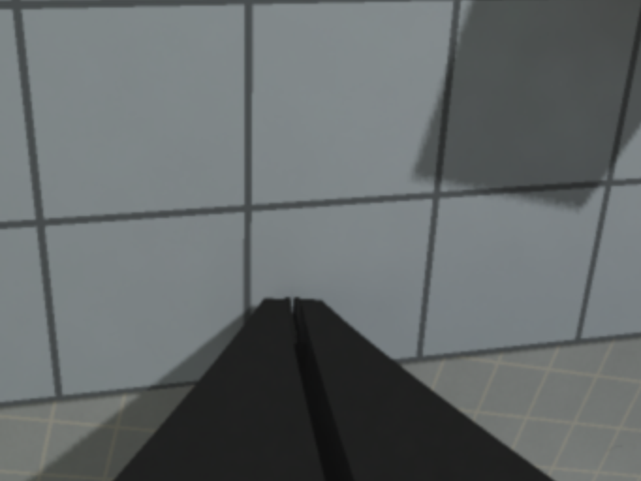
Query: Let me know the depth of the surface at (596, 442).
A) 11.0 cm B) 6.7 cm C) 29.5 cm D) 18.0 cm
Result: D) 18.0 cm
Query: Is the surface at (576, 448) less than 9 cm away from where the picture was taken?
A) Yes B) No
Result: B) No
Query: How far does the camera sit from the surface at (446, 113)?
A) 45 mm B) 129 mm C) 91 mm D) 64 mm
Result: B) 129 mm
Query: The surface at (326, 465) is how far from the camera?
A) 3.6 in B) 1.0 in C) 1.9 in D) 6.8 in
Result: A) 3.6 in
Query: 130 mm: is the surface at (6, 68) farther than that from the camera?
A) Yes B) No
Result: B) No
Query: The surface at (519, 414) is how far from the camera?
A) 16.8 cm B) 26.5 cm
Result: A) 16.8 cm
